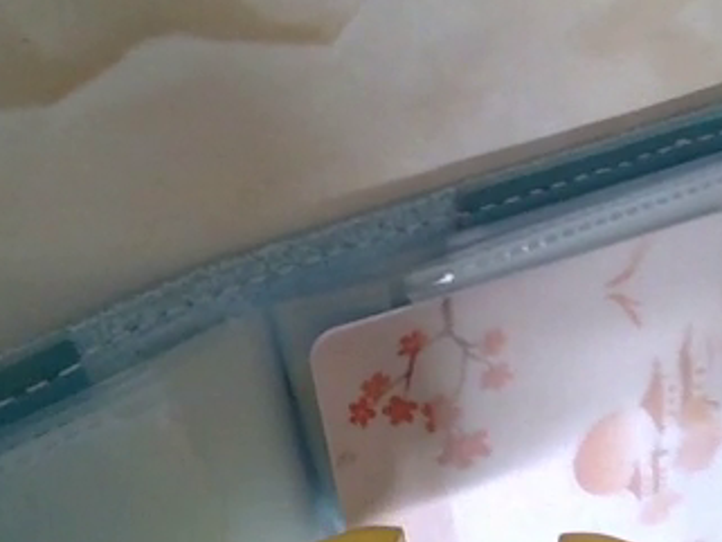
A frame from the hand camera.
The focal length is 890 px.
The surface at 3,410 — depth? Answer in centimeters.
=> The depth is 9.1 cm.
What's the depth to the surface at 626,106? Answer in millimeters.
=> Around 103 mm.
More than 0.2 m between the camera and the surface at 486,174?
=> No.
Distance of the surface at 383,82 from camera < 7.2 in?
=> Yes.
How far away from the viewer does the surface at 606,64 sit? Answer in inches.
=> Looks like 4.0 in.
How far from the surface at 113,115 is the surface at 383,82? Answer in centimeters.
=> roughly 2.7 cm
